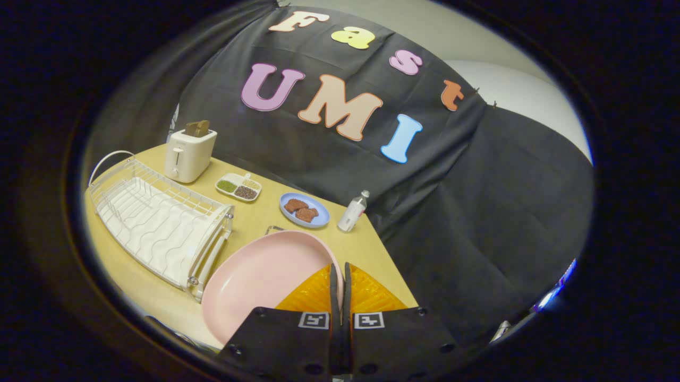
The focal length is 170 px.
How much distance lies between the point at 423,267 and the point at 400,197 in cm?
52.7

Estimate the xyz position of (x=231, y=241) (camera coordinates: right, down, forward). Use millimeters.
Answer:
(-296, 132, 379)

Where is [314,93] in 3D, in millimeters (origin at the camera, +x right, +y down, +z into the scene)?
(-140, -585, 699)

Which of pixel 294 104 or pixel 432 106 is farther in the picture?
pixel 432 106

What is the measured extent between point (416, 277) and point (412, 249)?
21.4 centimetres

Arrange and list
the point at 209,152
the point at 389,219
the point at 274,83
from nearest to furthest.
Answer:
the point at 209,152 → the point at 274,83 → the point at 389,219

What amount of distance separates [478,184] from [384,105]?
29.10 inches

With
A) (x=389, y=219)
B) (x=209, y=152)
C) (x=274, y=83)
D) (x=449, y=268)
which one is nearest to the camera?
(x=209, y=152)

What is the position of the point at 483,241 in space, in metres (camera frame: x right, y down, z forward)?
(0.739, 0.266, 0.666)

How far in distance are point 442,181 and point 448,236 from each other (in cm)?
40.5

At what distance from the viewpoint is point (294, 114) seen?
2.397 feet

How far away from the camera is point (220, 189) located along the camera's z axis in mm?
499

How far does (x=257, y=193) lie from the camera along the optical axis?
23.38 inches

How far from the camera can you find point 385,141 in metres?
0.870

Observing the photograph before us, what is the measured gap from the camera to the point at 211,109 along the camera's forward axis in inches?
23.50

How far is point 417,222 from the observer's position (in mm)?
1063

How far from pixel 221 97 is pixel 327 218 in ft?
2.981

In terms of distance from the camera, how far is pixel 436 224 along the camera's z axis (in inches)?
37.38

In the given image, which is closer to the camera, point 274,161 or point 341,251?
point 341,251

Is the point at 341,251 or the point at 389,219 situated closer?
the point at 341,251

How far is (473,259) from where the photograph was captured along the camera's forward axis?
67.4 centimetres

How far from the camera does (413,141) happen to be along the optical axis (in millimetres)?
887

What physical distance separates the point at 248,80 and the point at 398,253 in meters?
1.507
